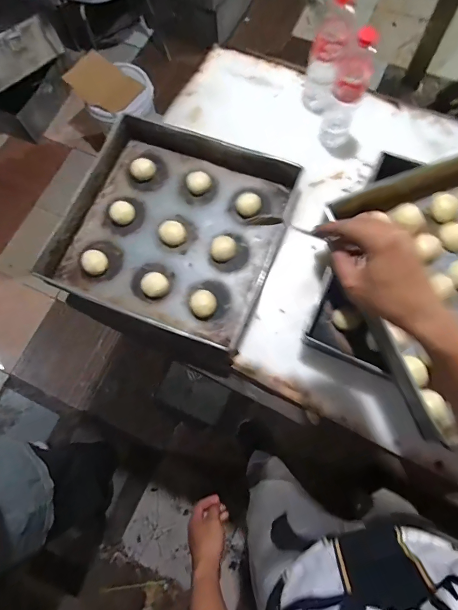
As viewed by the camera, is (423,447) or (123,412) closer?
(423,447)

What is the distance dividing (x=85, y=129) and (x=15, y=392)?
59.39 inches

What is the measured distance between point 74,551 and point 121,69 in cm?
215.0

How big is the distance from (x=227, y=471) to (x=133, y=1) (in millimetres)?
2653

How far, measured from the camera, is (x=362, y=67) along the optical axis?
68.7 centimetres

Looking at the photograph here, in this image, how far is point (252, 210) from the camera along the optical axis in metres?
0.750

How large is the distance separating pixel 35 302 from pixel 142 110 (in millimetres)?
1051

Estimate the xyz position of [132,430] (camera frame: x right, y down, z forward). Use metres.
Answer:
(-0.425, 0.554, 1.555)

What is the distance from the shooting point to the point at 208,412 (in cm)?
159.5

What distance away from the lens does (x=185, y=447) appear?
1541mm

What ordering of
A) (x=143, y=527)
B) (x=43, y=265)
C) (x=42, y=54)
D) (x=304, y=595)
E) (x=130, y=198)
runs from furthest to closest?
1. (x=42, y=54)
2. (x=143, y=527)
3. (x=130, y=198)
4. (x=43, y=265)
5. (x=304, y=595)

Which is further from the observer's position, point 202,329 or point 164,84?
point 164,84

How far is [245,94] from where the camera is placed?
0.863 meters

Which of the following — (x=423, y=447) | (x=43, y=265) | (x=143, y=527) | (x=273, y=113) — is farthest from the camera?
(x=143, y=527)

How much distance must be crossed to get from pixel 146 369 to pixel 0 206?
1.206m

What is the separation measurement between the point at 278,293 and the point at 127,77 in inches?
58.85

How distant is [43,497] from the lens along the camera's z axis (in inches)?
29.18

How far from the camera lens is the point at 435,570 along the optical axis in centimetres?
37.7

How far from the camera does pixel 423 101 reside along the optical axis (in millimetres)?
2098

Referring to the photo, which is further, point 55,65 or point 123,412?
point 55,65

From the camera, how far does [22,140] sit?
2006 mm

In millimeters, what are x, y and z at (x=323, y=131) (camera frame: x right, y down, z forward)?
(211, -391, 800)

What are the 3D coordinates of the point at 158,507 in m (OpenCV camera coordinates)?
(-0.294, 0.848, 1.467)
